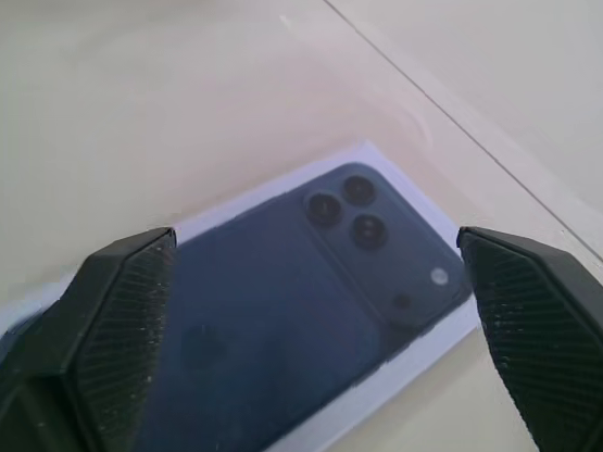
### Tell me which of pixel column 384, row 225 and pixel column 554, row 360 is more distant from the lens.
pixel column 384, row 225

### Tell me which of pixel column 389, row 222 and pixel column 543, row 211 is more distant from the lens.
pixel column 543, row 211

### Tell me which of pixel column 243, row 209 and pixel column 54, row 319 is more distant from the lens.
pixel column 243, row 209

